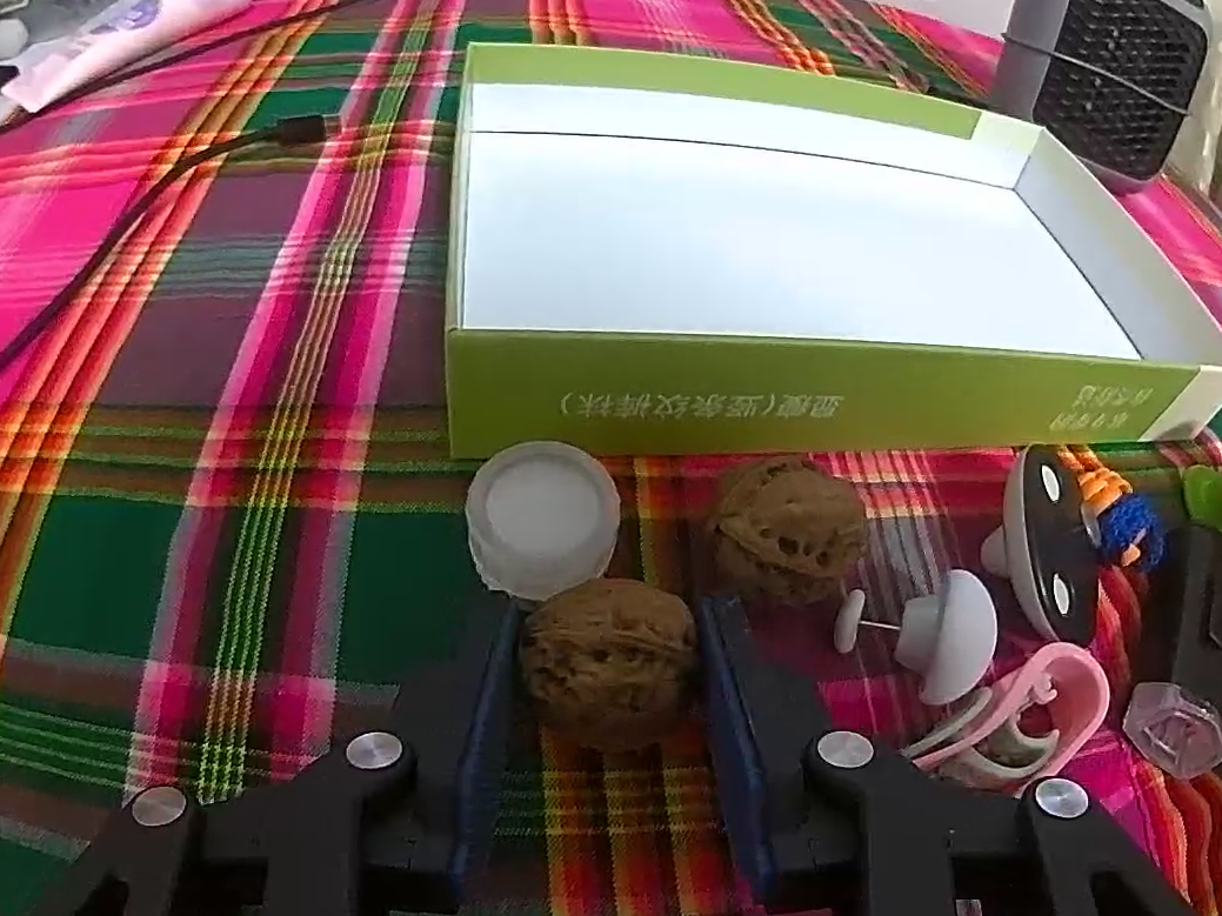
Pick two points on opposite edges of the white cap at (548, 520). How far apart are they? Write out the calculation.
Real size ≈ 2.7 cm
Edges: (467, 520), (620, 520)
Size in the image = 620 − 467 = 153 px
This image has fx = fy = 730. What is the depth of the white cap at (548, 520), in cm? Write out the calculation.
Depth = focal length × real size / size in the image = 730 × 2.7 / 153 = 12.9 cm
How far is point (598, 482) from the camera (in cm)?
13.1
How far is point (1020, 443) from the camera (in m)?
0.172
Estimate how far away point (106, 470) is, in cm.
13.6
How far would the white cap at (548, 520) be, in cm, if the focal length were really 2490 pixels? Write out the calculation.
Depth = focal length × real size / size in the image = 2490 × 2.7 / 153 = 43.9 cm
